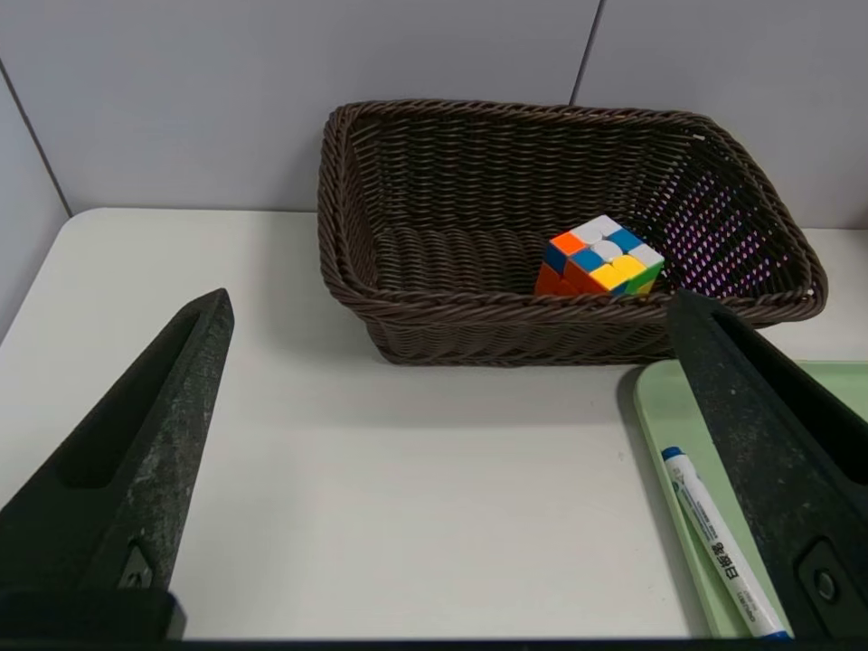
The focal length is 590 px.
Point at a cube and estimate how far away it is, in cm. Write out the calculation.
Position in the image: (601, 260)
Edges: (543, 255), (661, 255)
Size in pixels = 661 - 543 = 118 px
True size ≈ 7.7 cm
Distance from the camera = focal length · true size / size in pixels = 590 · 7.7 / 118 = 38.5 cm
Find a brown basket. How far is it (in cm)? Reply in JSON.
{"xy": [460, 179], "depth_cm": 45.6}
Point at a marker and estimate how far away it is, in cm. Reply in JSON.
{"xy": [733, 570], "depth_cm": 30.8}
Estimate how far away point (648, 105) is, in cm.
43.6
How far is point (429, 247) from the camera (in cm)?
46.7
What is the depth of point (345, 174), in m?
0.381
